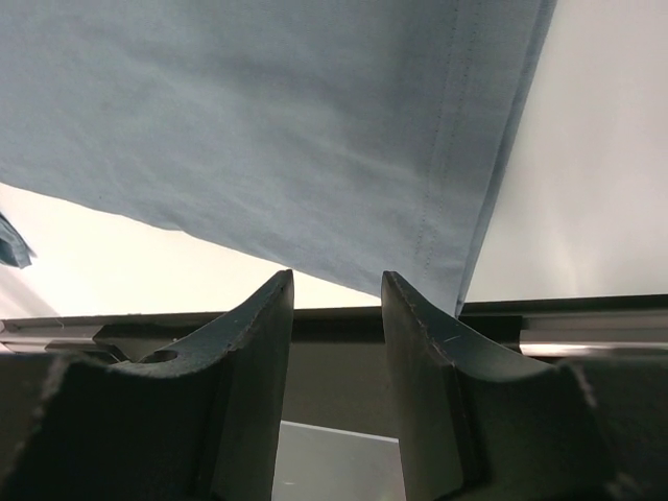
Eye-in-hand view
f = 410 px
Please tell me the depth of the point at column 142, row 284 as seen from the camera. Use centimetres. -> Approximately 33.4 cm.
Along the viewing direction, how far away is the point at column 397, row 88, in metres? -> It's roughly 0.155 m from the lens.
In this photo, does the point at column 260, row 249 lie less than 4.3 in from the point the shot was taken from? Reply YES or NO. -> NO
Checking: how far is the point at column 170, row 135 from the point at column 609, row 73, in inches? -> Approximately 7.7 in.
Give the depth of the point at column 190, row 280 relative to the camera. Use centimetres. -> It's roughly 30.0 cm from the lens.
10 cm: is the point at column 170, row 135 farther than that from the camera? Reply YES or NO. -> YES
